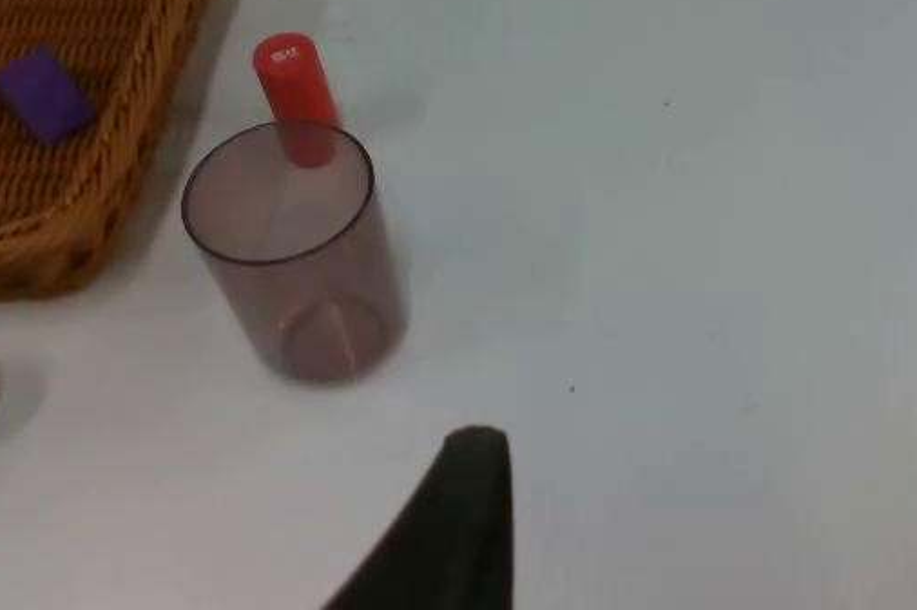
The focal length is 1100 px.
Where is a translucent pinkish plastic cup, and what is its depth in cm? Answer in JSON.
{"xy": [256, 219], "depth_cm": 44.1}
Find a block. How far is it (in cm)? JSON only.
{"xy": [38, 89], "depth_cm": 53.6}
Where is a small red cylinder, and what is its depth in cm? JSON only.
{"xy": [289, 66], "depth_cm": 50.0}
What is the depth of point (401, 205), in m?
0.522
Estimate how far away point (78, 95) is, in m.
0.551
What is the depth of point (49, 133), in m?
0.544
